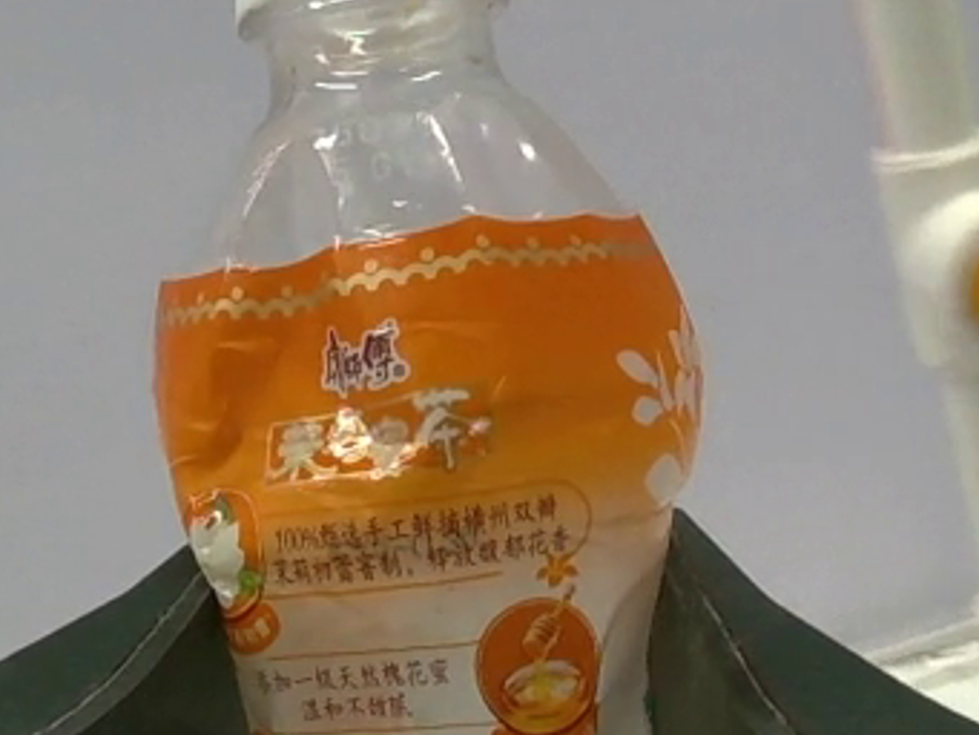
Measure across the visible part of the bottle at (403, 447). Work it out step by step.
Actual size ~ 5.3 cm
Endpoints: (165, 447), (693, 447)
Size in pixels = 693 - 165 = 528 px
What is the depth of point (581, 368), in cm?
10.6
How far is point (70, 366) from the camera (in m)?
0.577
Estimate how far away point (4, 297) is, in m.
0.564
